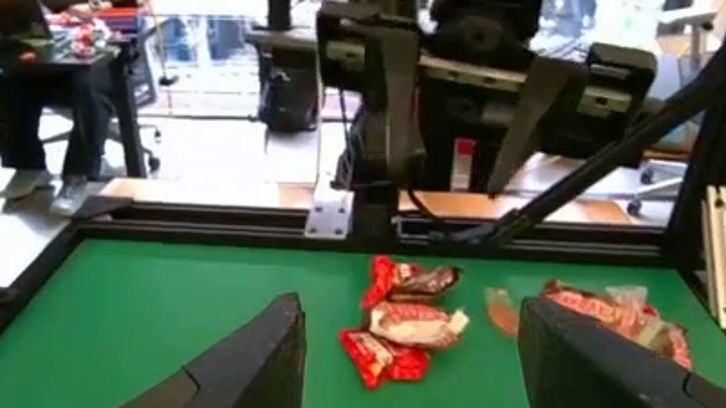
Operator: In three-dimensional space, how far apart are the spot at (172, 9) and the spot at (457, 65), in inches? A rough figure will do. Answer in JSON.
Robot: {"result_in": 130}
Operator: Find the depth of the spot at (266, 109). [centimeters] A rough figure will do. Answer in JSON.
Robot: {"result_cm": 312}
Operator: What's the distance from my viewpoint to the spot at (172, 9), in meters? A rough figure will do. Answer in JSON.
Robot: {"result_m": 3.27}
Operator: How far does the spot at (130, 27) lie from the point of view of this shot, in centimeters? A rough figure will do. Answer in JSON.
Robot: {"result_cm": 206}
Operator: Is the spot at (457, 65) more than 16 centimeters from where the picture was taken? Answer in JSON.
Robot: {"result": true}
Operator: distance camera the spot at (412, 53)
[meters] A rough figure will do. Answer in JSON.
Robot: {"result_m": 0.32}
